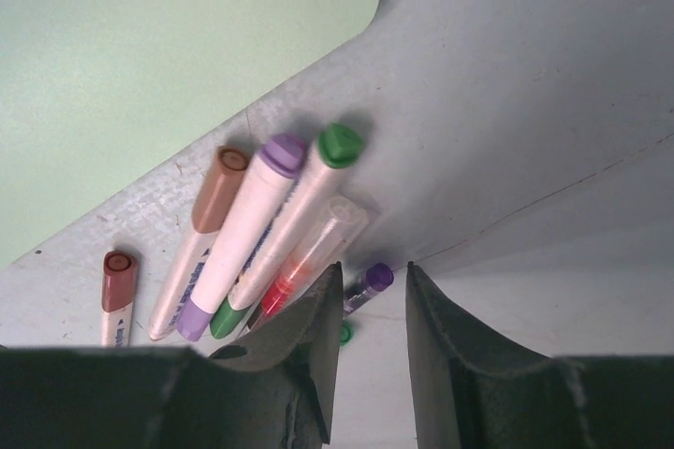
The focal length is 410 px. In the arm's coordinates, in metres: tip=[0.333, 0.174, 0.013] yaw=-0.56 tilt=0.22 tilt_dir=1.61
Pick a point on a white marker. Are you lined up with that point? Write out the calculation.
White marker: pixel (273, 168)
Spot straight below the gripper: (373, 270)
Offset right in the picture ~ -0.026 m
Offset up in the picture ~ 0.050 m
Picture right, in the arm's axes = (cos(yaw), sin(yaw)) = (cos(-0.56), sin(-0.56)) = (0.847, -0.531)
Picture up, in the arm's axes = (-sin(yaw), cos(yaw)) = (0.531, 0.847)
Move = offset right * picture right + offset up * picture up = -0.026 * (0.847, -0.531) + 0.050 * (0.531, 0.847) = (0.005, 0.056) m
Target = tip + move = (0.333, 0.174) + (0.005, 0.056) = (0.338, 0.230) m
Length of the move = sqrt(0.005**2 + 0.056**2) = 0.056 m
Lined up (within 0.02 m)? 0.056 >= 0.02, so no
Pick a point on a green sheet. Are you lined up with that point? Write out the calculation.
Green sheet: pixel (113, 77)
Spot straight below the gripper: (373, 270)
Offset right in the picture ~ -0.072 m
Offset up in the picture ~ 0.068 m
Picture right, in the arm's axes = (cos(yaw), sin(yaw)) = (cos(-0.56), sin(-0.56)) = (0.847, -0.531)
Picture up, in the arm's axes = (-sin(yaw), cos(yaw)) = (0.531, 0.847)
Move = offset right * picture right + offset up * picture up = -0.072 * (0.847, -0.531) + 0.068 * (0.531, 0.847) = (-0.025, 0.096) m
Target = tip + move = (0.333, 0.174) + (-0.025, 0.096) = (0.308, 0.270) m
Length of the move = sqrt((-0.025)**2 + 0.096**2) = 0.099 m
Lined up (within 0.02 m)? 0.099 >= 0.02, so no
